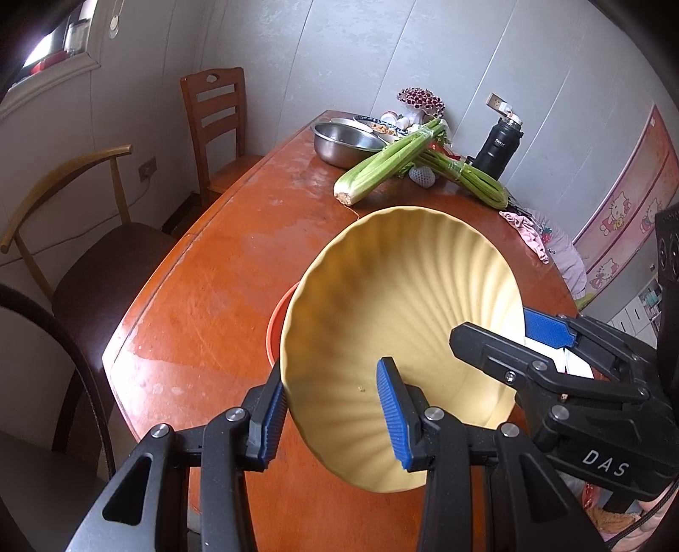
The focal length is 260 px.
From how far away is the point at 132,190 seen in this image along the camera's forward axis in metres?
0.752

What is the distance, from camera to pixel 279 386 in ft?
0.315

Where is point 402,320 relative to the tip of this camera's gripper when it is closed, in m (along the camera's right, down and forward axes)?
(0.037, -0.021, 0.012)

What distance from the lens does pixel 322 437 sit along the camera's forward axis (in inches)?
4.06

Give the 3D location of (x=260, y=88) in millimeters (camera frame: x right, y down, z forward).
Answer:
(-348, -945, 868)

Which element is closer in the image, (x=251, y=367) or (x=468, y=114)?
(x=251, y=367)

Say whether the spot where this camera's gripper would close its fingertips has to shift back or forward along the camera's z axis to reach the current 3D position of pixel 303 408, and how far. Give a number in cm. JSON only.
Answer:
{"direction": "back", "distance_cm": 2.7}

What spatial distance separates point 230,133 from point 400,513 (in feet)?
4.614

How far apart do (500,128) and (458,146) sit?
485mm

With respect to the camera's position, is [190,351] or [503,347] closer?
[503,347]

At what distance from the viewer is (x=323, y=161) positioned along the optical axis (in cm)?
49.6

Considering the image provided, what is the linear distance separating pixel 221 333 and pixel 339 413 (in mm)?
151

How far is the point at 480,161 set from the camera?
0.653 m

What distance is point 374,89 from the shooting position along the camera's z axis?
0.847m

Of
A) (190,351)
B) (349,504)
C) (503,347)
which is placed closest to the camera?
(503,347)

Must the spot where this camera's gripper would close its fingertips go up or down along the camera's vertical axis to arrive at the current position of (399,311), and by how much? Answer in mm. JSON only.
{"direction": "up", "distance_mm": 26}

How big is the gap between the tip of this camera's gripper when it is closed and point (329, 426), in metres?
0.033

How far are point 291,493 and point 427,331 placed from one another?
0.505ft

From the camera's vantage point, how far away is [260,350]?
0.221m

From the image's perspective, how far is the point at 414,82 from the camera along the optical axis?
789mm

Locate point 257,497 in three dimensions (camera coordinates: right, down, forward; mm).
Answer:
(-58, 148, 144)

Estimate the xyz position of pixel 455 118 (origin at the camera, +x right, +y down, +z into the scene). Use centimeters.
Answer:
(53.1, -80.1, 87.9)

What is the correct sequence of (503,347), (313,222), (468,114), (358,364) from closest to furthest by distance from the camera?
(503,347)
(358,364)
(313,222)
(468,114)

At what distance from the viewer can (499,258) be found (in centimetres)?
13.9

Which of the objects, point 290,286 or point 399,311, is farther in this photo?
point 290,286

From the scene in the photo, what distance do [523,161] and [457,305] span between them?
137.6cm

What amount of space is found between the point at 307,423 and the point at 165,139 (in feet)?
4.209
